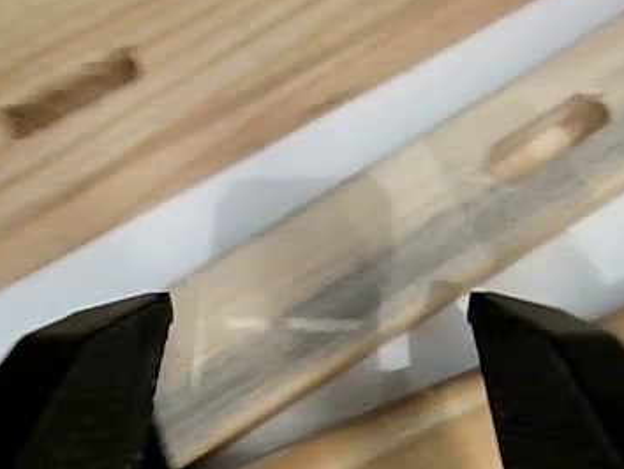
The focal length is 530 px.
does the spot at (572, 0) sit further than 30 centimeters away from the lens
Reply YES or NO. NO
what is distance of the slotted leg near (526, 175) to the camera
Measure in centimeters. about 12.1 centimeters
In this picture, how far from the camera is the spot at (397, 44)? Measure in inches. about 5.6 inches
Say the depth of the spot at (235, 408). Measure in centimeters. about 10.9 centimeters
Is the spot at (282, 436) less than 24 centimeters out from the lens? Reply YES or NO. YES
